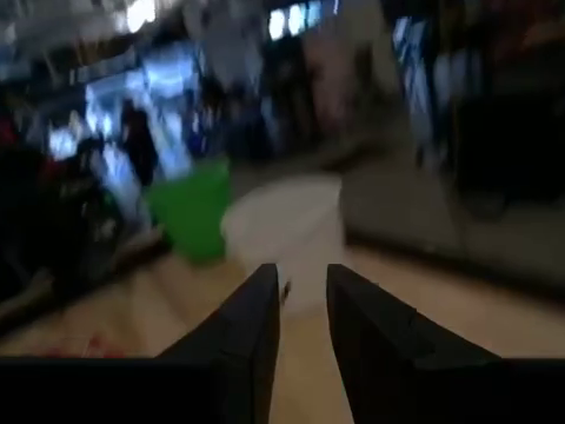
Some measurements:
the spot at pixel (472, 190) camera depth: 2.34 m.
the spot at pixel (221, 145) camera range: 4.78 m.
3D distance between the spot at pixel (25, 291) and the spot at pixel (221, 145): 4.16 m.
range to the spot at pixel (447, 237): 2.04 m.
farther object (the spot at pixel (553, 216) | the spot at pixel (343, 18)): The spot at pixel (343, 18).
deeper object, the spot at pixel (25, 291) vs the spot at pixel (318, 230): The spot at pixel (25, 291).
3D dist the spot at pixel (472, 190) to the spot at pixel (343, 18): 2.98 m.
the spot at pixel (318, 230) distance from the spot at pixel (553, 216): 2.00 m.
